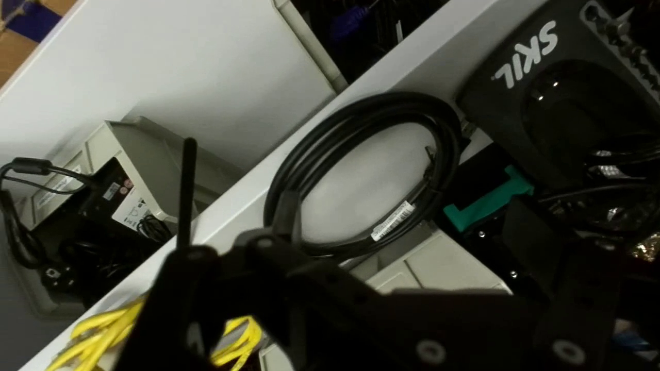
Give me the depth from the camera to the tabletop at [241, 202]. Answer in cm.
20.9 centimeters.
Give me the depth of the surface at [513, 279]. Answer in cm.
27.2 centimeters.
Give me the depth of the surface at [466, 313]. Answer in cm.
8.8 centimeters.
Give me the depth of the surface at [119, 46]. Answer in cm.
41.9 centimeters.
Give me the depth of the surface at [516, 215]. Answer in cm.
15.1 centimeters.
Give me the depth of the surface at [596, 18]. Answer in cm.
18.7 centimeters.
